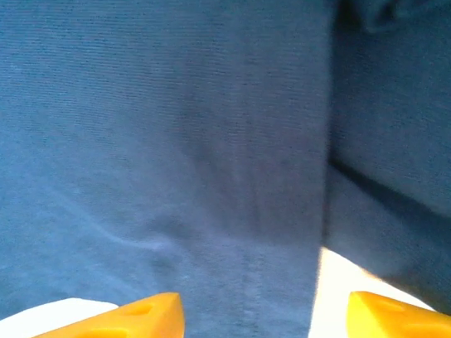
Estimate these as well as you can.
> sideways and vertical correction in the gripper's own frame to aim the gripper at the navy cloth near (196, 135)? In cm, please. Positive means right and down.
[-1.9, -4.5]
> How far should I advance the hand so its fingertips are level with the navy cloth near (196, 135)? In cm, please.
2.1
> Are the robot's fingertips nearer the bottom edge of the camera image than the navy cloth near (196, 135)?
yes
